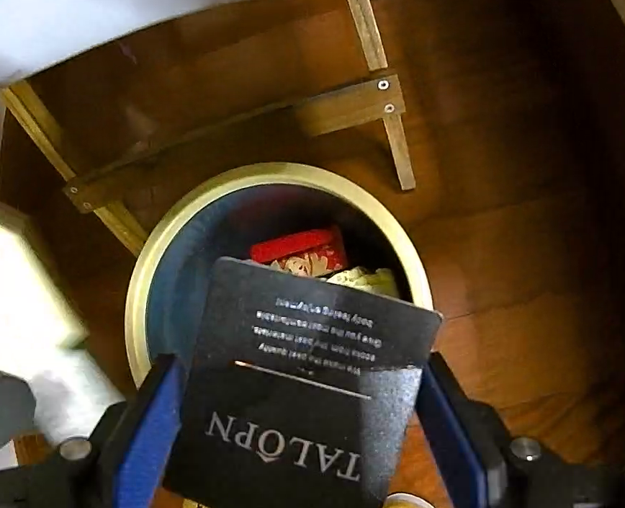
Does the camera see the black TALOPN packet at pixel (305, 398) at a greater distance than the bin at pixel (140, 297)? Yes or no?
No.
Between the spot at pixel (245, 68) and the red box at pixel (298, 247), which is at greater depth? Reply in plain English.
The spot at pixel (245, 68) is more distant.
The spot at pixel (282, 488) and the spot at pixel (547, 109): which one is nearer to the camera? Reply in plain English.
The spot at pixel (282, 488) is the nearer one.
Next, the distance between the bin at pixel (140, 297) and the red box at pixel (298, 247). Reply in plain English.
About 15.0 centimeters, straight-line.
